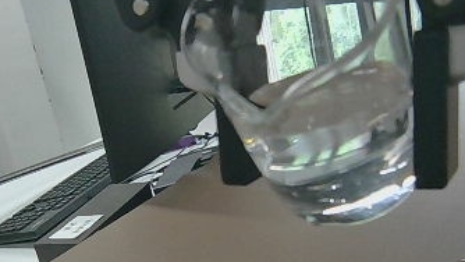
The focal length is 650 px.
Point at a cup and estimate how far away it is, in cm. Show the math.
Position in the image: (295, 32)
Edge pixels: (200, 78), (410, 73)
Size in the image = sqrt((410 - 200)^2 + (78 - 73)^2) = 210 px
Physical size ≈ 4.7 cm
Distance from the camera = focal length * physical size / size in the image = 650 * 4.7 / 210 = 14.5 cm
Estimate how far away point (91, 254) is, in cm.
76.2
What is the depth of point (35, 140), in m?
2.459
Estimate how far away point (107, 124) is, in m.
0.867
